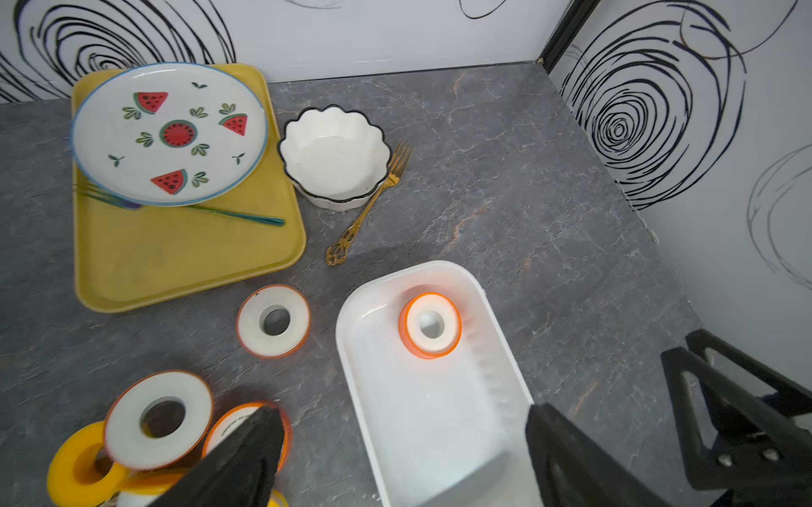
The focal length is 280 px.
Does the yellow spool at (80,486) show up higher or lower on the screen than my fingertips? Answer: lower
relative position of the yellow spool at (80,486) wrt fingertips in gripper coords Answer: 10.2in left; 6.6in down; 2.4in forward
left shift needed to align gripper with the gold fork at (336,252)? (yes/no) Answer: yes
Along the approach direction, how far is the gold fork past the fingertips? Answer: approx. 10.2in
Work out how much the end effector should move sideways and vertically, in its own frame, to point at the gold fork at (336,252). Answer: 3.3in left; 2.8in down
